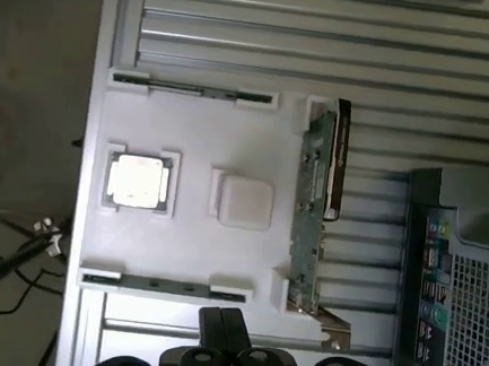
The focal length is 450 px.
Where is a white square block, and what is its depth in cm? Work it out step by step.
Location: (242, 200)
Endpoints: (221, 199), (272, 206)
Apparent size = sqrt((272 - 221)^2 + (206 - 199)^2) = 51 px
True size ≈ 2.9 cm
Depth = focal length * true size / apparent size = 450 * 2.9 / 51 = 25.6 cm
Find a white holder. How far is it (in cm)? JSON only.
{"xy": [199, 144], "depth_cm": 38.7}
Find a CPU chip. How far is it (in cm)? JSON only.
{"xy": [138, 181], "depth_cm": 37.2}
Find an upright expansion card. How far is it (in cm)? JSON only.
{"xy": [323, 206], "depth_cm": 31.4}
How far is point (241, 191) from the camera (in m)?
0.245
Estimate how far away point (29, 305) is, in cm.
120.8
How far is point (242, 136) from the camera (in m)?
0.389
